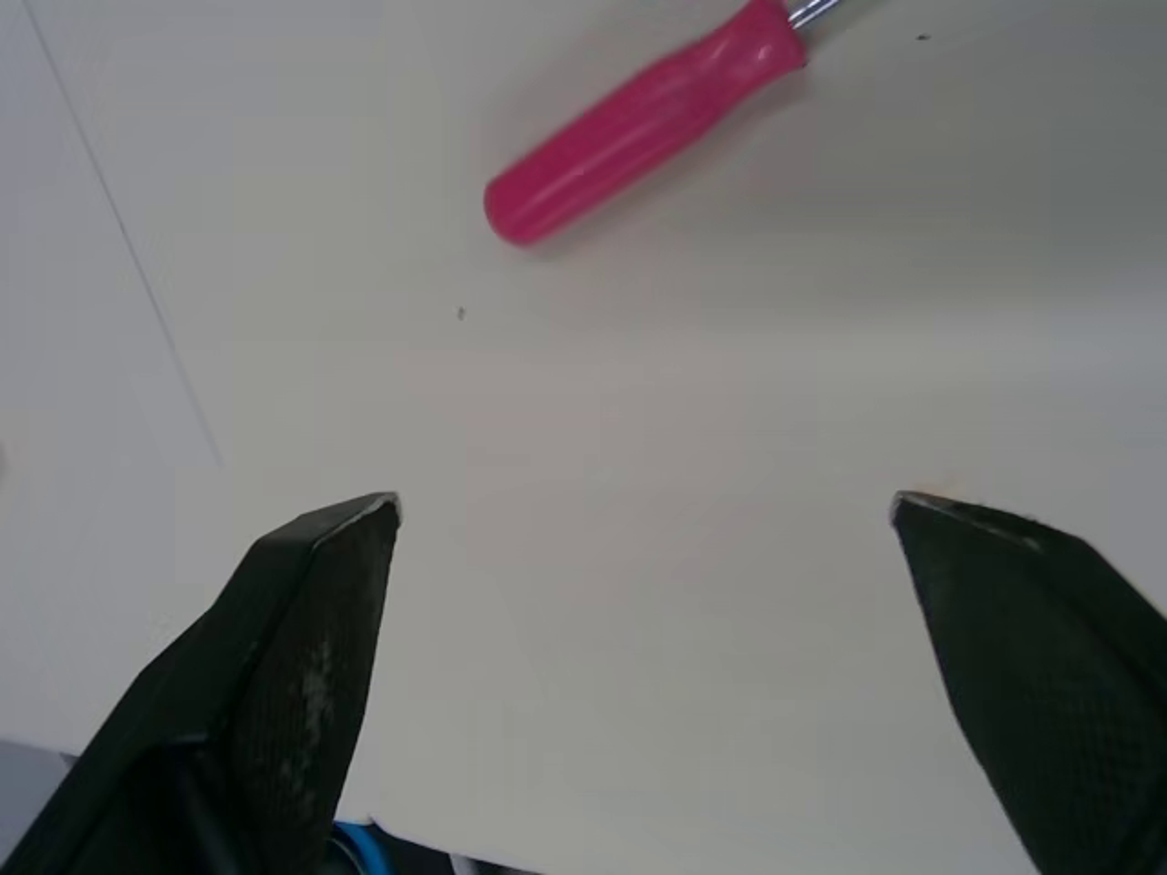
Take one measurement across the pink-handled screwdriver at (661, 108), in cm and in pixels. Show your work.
Actual span ≈ 2.0 cm
Opposite edges: (637, 73), (687, 145)
Apparent span = sqrt((687 - 637)^2 + (145 - 73)^2) = 88 px
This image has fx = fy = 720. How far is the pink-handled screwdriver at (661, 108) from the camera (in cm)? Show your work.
Distance from the camera = focal length * actual span / apparent span = 720 * 2.0 / 88 = 16.4 cm
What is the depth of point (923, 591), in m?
0.097
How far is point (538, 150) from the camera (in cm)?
18.6
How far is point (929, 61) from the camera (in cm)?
16.2
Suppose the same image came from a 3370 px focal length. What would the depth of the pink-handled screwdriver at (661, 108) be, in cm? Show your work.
Distance from the camera = focal length * actual span / apparent span = 3370 * 2.0 / 88 = 76.6 cm
